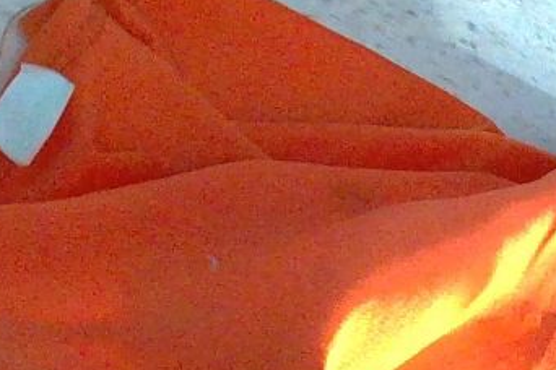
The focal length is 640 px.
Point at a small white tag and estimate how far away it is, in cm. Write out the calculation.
Pixel: (28, 111)
Edge pixels: (0, 150), (56, 72)
Apparent span = sqrt((56 - 0)**2 + (150 - 72)**2) = 96 px
Actual span ~ 3.1 cm
Distance = focal length * actual span / apparent span = 640 * 3.1 / 96 = 20.7 cm
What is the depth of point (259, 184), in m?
0.23
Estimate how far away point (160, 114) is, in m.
0.23
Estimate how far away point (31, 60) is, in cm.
20.4
